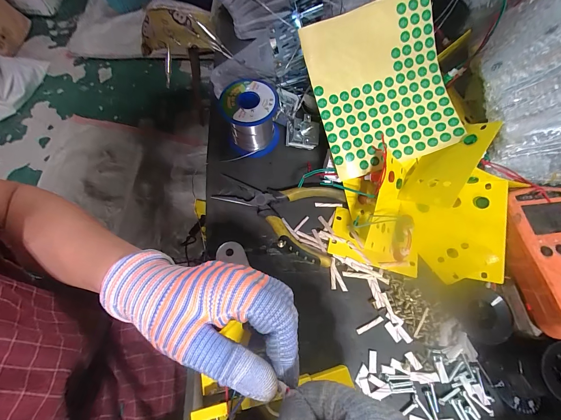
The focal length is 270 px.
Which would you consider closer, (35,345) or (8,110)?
(35,345)

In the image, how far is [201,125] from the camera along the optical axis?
1412mm

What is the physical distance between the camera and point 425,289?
281 millimetres

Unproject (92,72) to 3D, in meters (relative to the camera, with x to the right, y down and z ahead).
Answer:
(-1.107, -0.810, 1.607)

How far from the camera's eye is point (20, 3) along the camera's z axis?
5.835ft

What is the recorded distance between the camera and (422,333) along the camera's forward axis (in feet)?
0.866

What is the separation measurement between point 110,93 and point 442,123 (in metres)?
1.813

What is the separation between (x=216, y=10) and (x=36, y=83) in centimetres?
159.0

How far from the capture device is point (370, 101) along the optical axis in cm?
28.1

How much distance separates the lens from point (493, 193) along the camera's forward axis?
25.9cm

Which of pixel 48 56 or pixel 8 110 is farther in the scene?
pixel 48 56

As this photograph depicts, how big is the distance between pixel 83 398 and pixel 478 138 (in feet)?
1.502

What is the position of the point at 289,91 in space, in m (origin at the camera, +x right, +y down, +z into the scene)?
(0.012, -0.150, 0.346)

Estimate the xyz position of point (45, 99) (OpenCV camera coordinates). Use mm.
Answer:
(-1268, -596, 1469)

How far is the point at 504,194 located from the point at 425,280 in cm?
11.0

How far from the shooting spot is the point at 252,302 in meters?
0.166

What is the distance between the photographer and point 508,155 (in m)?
0.282

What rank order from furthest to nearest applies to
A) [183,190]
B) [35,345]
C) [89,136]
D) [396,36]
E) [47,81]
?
[47,81]
[89,136]
[183,190]
[396,36]
[35,345]

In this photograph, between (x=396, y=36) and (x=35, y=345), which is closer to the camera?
(x=35, y=345)

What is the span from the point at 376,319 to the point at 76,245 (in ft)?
0.923

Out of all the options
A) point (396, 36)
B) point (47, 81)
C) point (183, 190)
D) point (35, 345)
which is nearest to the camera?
point (35, 345)

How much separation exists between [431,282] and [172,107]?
1552 mm

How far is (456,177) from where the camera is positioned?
0.249 metres
